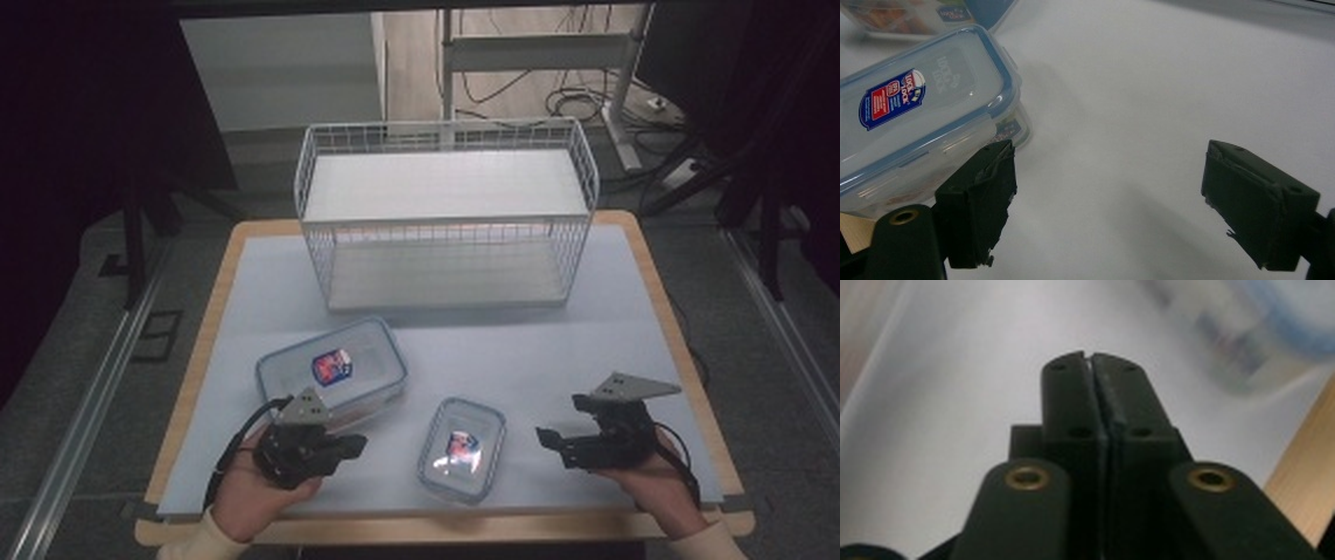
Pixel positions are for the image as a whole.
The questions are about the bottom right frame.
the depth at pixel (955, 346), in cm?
18 cm from the camera.
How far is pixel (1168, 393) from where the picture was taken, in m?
Somewhere near 0.19 m.
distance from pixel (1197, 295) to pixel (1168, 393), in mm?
It's about 36 mm.
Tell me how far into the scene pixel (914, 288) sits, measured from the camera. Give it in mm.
183 mm, roughly.
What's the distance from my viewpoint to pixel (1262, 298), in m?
I'd estimate 0.15 m.
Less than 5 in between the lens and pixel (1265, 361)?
No.
